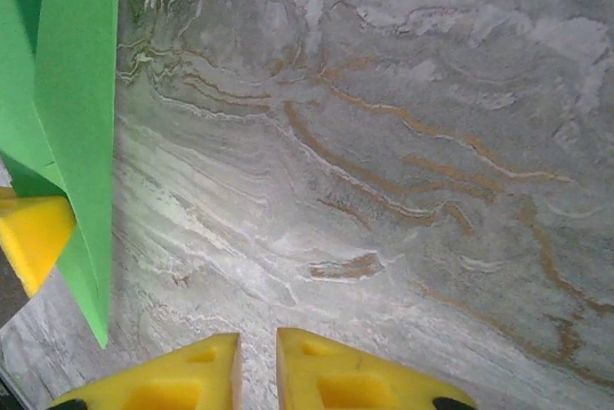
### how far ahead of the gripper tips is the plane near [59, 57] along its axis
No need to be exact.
Estimated 0.12 m.

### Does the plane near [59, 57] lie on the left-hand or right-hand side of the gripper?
That's left.

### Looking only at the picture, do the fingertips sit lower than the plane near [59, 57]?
Yes.

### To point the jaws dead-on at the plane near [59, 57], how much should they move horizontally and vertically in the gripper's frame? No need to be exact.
It's 0.08 m to the left and 0.04 m up in the gripper's frame.

